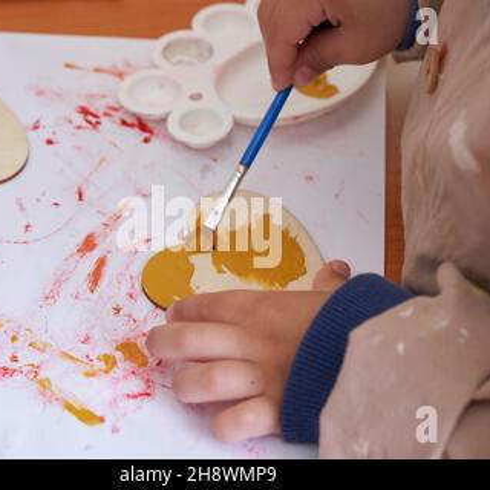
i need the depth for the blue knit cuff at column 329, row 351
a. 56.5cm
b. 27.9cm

a. 56.5cm

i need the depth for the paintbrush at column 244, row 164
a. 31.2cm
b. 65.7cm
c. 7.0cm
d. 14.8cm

b. 65.7cm

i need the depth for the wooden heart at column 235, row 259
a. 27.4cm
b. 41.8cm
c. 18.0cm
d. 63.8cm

d. 63.8cm

